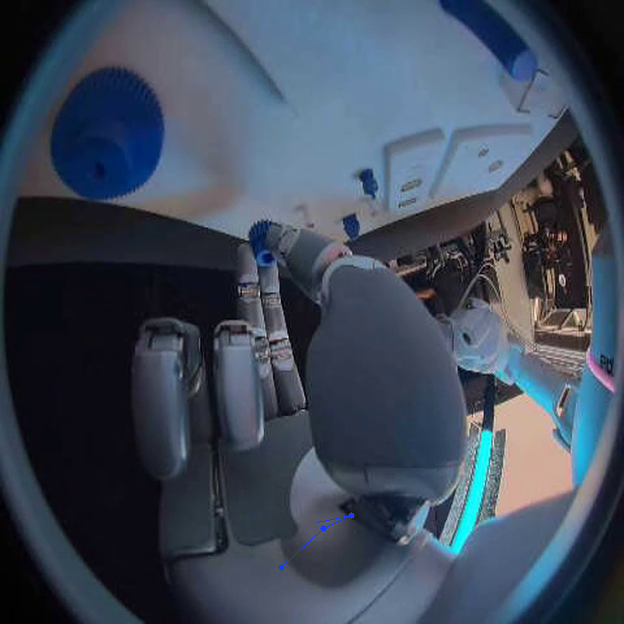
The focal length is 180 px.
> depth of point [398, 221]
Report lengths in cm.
about 26.6 cm
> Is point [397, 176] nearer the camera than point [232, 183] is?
no
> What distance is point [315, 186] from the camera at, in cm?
about 14.4 cm
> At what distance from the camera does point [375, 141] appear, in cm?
about 10.2 cm
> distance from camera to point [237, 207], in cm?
about 13.7 cm
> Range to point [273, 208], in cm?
about 15.7 cm
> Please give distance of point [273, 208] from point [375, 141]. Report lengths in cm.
about 10.2 cm
